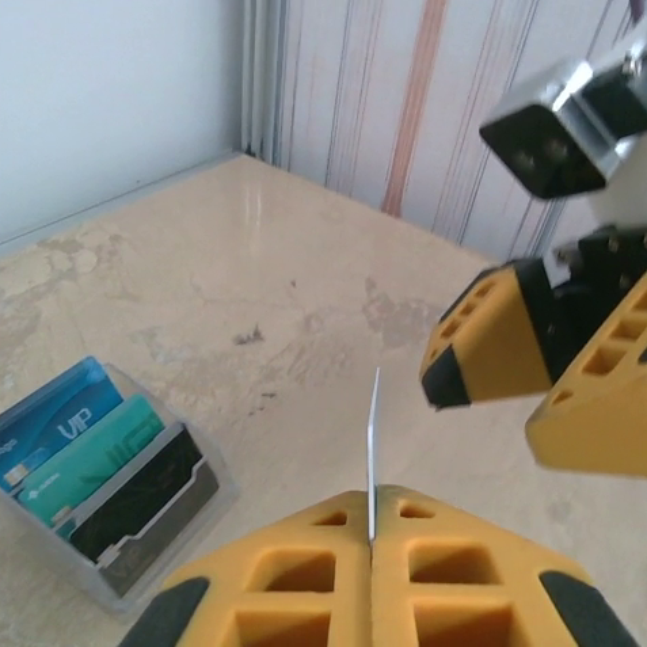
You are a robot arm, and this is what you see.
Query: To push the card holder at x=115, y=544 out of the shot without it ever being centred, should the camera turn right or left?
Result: Right.
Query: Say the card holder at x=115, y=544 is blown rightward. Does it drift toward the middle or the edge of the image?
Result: The middle.
